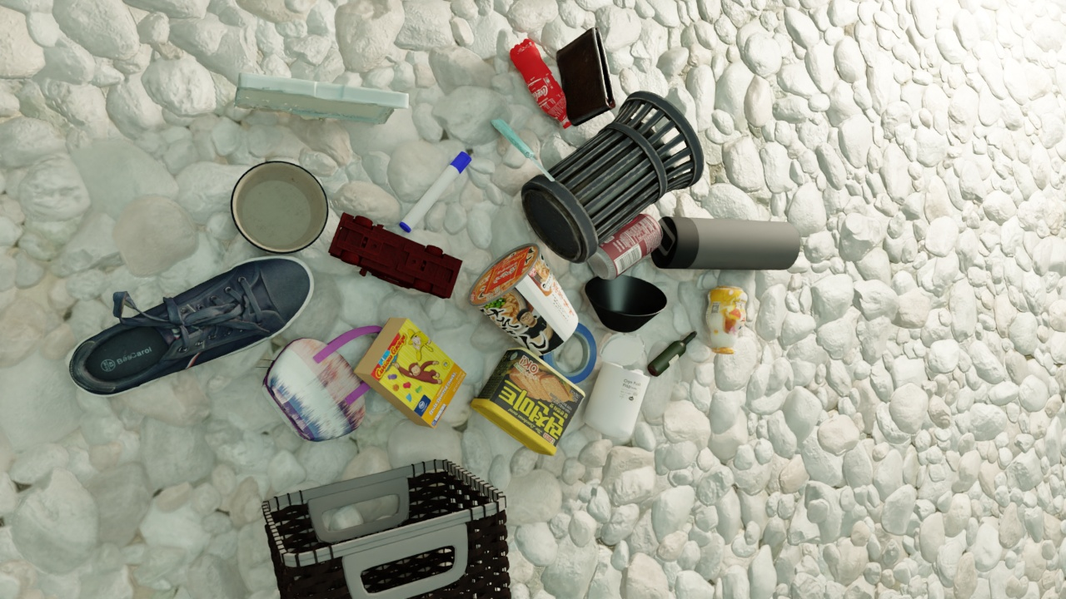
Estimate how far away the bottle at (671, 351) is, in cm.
121.5
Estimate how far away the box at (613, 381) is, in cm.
114.5
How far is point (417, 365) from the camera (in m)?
0.988
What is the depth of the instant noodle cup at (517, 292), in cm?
107.5
